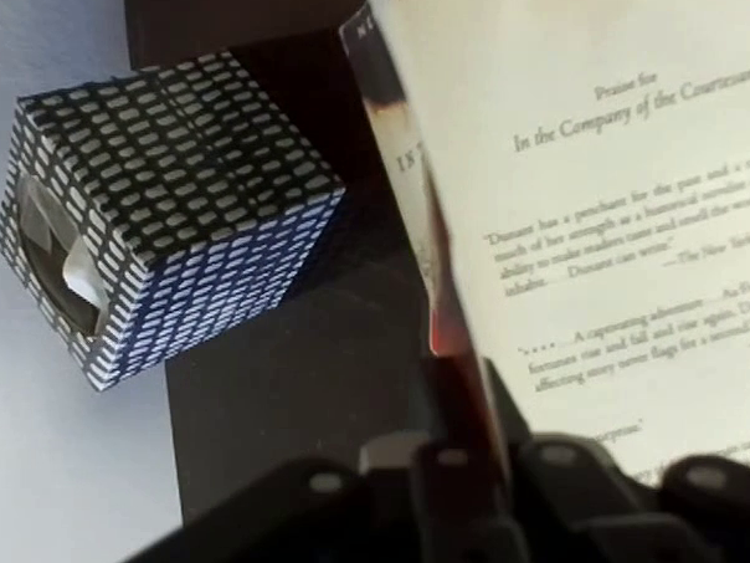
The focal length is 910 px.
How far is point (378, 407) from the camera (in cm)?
53.4
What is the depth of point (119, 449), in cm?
105.4
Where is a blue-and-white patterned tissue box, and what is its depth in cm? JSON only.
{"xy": [170, 201], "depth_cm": 42.8}
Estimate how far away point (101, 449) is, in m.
1.03
